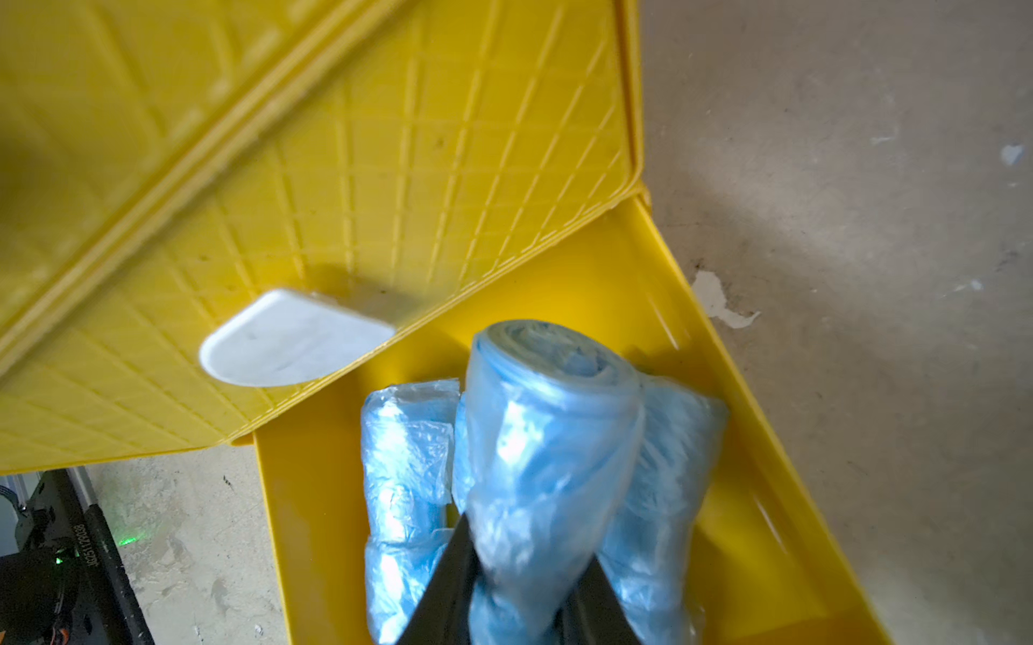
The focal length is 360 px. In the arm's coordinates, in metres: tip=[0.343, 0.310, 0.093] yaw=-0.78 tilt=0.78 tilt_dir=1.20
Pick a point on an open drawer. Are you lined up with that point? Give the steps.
Open drawer: pixel (755, 503)
Where the gripper would land if lowered vertically: (579, 478)
Gap right in the picture ≈ 0.069 m
Gap up in the picture ≈ -0.005 m
Picture right, in the arm's axes = (cos(yaw), sin(yaw)) = (cos(-0.78), sin(-0.78)) = (0.711, -0.703)
Picture up, in the arm's axes = (-sin(yaw), cos(yaw)) = (0.703, 0.711)
Move = gap right × picture right + gap up × picture up = 0.069 × (0.711, -0.703) + (-0.005) × (0.703, 0.711) = (0.046, -0.052) m
Goal = tip + move = (0.343, 0.310) + (0.046, -0.052) = (0.389, 0.258) m
Length of the move = √(0.046² + (-0.052)²) = 0.069 m
Lined up (within 0.02 m)? 0.069 ≥ 0.02, so no
